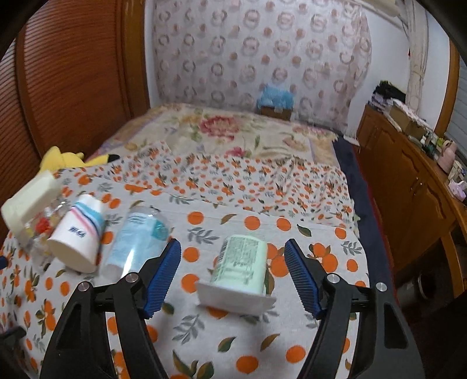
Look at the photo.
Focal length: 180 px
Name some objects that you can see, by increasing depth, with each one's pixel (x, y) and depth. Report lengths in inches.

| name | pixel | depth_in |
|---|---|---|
| light green bottle | [241, 265] | 5.5 |
| clear plastic container | [143, 236] | 6.0 |
| cardboard box | [285, 115] | 60.6 |
| blue plastic bag | [275, 98] | 61.8 |

